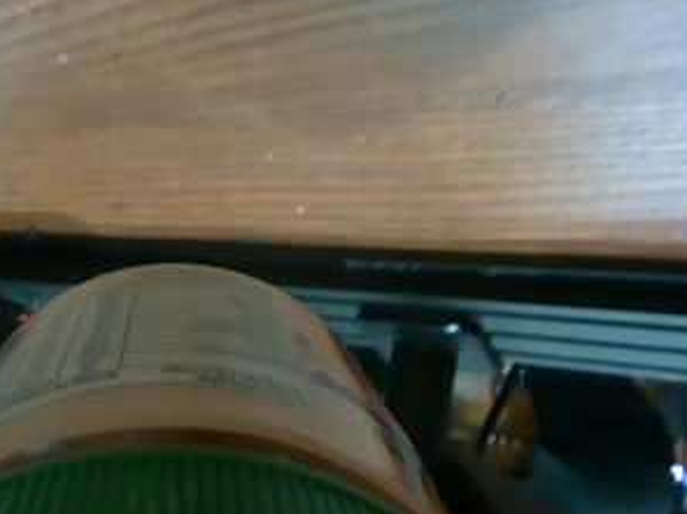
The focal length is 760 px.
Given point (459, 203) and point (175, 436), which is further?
point (459, 203)

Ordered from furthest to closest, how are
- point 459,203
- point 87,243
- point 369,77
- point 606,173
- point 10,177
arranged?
point 87,243
point 10,177
point 459,203
point 606,173
point 369,77

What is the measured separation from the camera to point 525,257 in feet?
0.892

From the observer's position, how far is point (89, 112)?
0.793 feet

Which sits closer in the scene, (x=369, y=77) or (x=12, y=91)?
(x=369, y=77)

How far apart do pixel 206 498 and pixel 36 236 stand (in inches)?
13.18

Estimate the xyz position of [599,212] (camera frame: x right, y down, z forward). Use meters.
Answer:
(0.073, -0.013, 0.238)

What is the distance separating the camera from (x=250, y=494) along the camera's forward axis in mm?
67

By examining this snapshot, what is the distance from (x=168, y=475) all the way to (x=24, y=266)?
0.327 meters

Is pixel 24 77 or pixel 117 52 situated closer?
pixel 117 52

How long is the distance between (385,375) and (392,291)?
43 millimetres

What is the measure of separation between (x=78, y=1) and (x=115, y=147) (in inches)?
3.09

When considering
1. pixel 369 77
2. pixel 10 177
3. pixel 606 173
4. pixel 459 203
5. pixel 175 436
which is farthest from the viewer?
pixel 10 177

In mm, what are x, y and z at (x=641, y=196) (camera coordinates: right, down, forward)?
(80, -17, 227)

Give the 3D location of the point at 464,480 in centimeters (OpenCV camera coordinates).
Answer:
(1.3, 2.5, 8.9)

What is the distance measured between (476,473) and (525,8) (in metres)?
0.112

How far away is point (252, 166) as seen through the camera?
0.835 feet

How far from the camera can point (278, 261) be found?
0.314 metres

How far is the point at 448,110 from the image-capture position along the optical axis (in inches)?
8.09

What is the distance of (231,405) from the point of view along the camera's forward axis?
0.246 feet

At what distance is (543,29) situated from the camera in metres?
0.172

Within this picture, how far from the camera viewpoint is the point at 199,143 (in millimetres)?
246

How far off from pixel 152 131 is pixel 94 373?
0.179 metres
